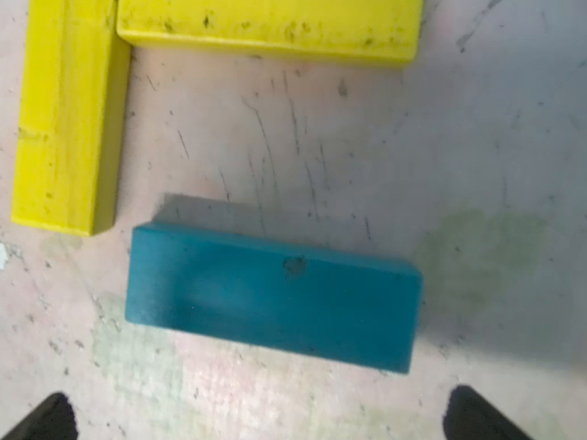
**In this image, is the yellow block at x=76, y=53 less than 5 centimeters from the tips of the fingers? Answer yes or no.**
no

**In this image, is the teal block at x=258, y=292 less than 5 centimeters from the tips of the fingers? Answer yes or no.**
yes

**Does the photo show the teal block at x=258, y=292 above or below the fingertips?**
above

